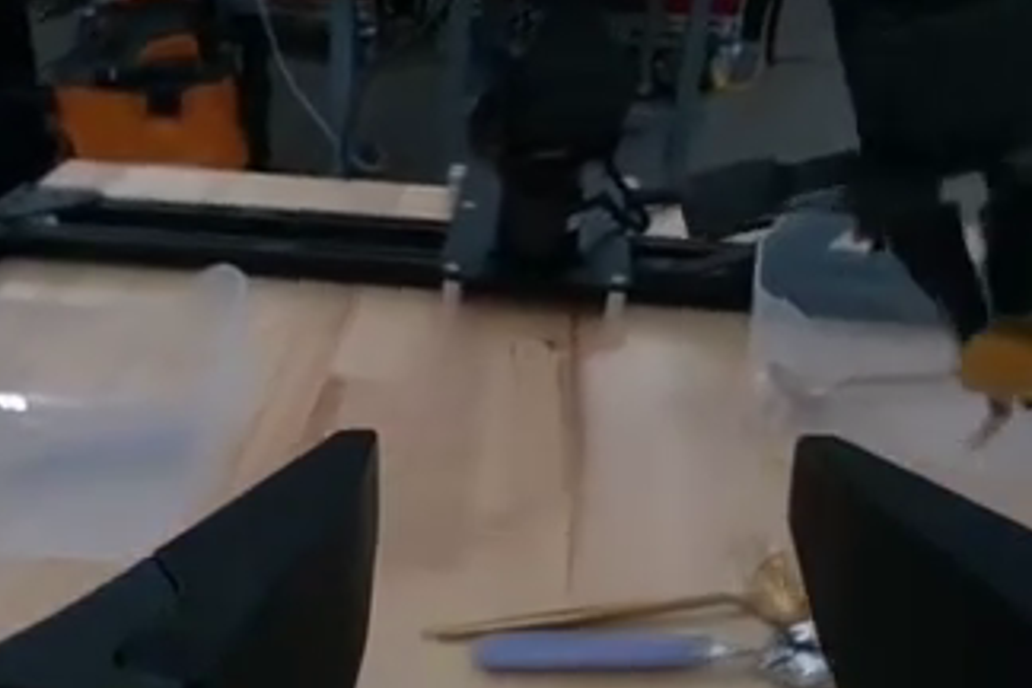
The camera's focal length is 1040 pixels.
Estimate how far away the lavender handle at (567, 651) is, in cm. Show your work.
Real span ~ 9.8 cm
Edges: (476, 651), (718, 651)
Apparent span = 718 - 476 = 242 px
Distance = focal length * real span / apparent span = 1040 * 9.8 / 242 = 42.1 cm
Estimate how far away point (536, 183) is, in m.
0.661
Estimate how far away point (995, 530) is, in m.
0.081
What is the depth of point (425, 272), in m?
0.690
